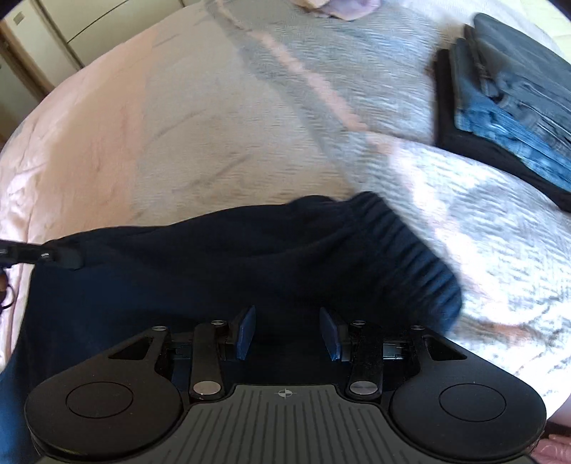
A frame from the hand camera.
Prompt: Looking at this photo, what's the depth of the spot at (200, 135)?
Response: around 10.5 inches

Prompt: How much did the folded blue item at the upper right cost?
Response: I can't tell its price from the photo.

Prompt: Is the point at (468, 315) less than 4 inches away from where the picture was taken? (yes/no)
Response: no

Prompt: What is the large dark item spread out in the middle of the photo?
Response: It is a piece of dark fabric that looks like a garment.

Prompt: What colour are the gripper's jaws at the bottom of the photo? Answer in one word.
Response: Black

